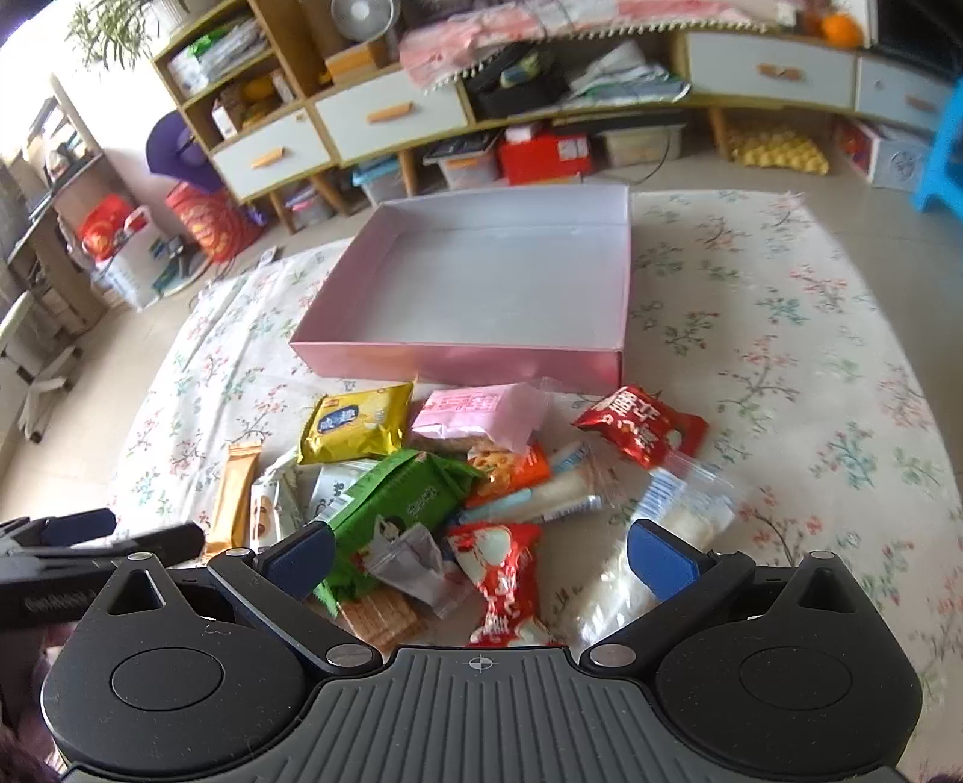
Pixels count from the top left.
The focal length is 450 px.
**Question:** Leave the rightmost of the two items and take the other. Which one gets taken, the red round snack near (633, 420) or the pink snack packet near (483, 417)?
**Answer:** the pink snack packet

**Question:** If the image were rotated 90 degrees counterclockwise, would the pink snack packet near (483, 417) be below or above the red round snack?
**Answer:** below

